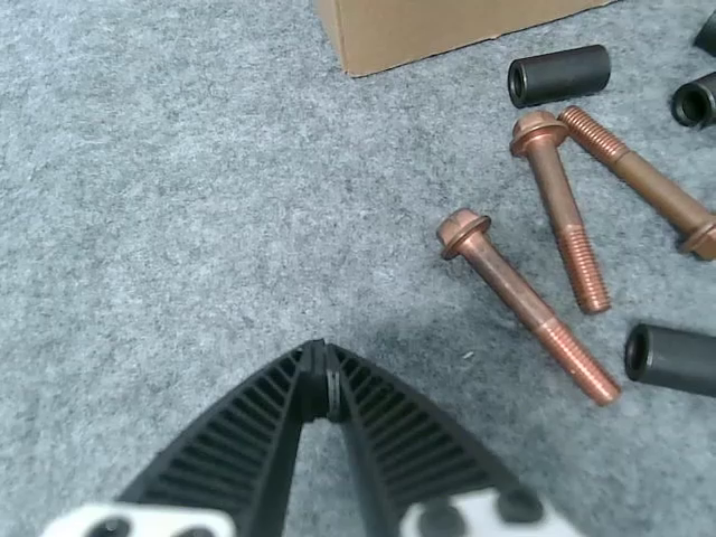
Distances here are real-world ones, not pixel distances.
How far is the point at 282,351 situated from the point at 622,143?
0.143 meters

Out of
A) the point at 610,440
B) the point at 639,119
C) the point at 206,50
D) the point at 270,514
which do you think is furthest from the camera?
the point at 206,50

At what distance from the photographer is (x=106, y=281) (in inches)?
7.29

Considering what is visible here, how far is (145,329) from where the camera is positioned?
176mm

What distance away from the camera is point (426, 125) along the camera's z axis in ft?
0.675

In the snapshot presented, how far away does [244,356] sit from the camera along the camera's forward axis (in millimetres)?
170

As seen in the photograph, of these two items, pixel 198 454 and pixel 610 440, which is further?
pixel 610 440

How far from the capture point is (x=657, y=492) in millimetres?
145

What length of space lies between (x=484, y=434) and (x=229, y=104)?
166 millimetres

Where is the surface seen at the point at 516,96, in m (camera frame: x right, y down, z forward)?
(0.064, -0.069, 0.203)

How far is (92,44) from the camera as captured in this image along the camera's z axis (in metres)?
0.240

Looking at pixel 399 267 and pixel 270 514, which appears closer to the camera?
pixel 270 514

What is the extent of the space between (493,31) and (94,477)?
0.733 feet

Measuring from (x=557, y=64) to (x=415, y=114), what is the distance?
56 mm

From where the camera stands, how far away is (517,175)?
7.58 inches

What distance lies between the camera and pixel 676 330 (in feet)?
0.498

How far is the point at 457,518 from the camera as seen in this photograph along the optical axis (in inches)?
2.87

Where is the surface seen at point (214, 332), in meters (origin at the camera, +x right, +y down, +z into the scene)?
(-0.049, 0.022, 0.174)

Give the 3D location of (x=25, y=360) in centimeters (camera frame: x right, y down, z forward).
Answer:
(-11.4, 3.2, 17.5)

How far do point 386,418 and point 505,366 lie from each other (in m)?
0.078

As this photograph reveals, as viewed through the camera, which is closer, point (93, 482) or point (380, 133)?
point (93, 482)

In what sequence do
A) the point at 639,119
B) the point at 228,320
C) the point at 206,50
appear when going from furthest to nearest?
the point at 206,50 > the point at 639,119 > the point at 228,320

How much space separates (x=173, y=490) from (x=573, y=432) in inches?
4.75
